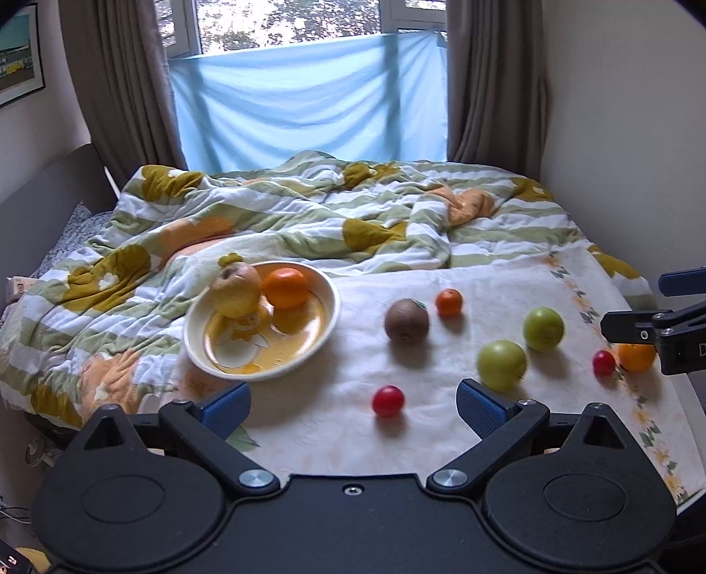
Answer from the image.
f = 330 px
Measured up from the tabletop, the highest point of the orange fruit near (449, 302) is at 1 inch.
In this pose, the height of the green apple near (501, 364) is 2 inches.
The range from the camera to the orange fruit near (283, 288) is 15 inches.
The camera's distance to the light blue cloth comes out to 51 inches.
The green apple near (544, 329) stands 2 inches high.
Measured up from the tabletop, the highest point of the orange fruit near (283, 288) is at 2 inches.
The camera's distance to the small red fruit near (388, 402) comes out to 12 inches.
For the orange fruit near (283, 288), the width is 2 inches.
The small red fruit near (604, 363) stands 1 inch high.
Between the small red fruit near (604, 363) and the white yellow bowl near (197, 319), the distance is 20 inches.
